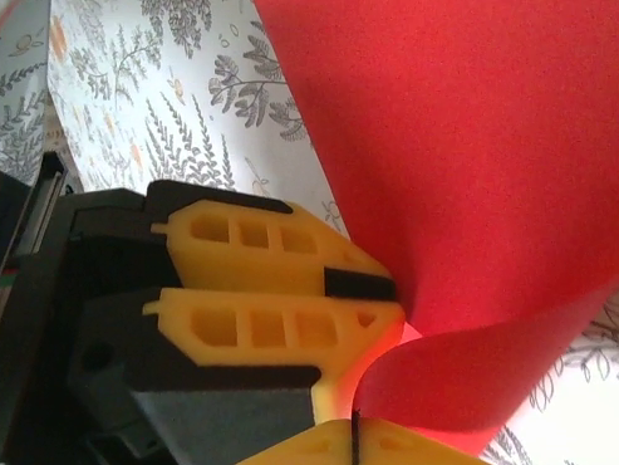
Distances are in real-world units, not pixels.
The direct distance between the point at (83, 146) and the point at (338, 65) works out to 0.465 metres.
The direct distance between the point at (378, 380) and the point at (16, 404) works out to 0.073 metres.
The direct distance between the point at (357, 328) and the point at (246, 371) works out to 0.030 metres.
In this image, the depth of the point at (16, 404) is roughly 0.086 metres.
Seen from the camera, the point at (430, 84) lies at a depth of 0.103 metres.
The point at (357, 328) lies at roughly 0.117 metres from the camera.
